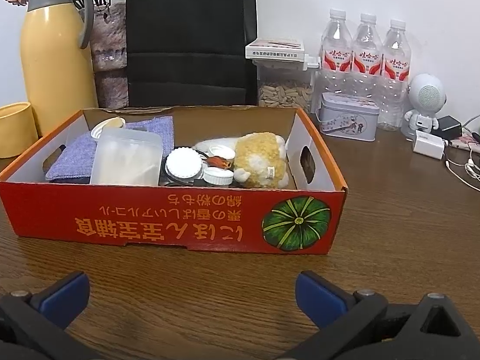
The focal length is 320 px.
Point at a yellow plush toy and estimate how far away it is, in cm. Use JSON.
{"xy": [260, 153], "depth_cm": 31.5}
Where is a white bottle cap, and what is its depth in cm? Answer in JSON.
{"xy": [219, 177], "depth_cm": 31.1}
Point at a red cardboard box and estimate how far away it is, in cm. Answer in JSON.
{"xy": [296, 220], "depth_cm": 25.9}
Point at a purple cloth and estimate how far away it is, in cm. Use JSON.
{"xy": [75, 163], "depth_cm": 33.3}
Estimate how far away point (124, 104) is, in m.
0.696
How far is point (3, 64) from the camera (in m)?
0.886
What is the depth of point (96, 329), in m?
0.221
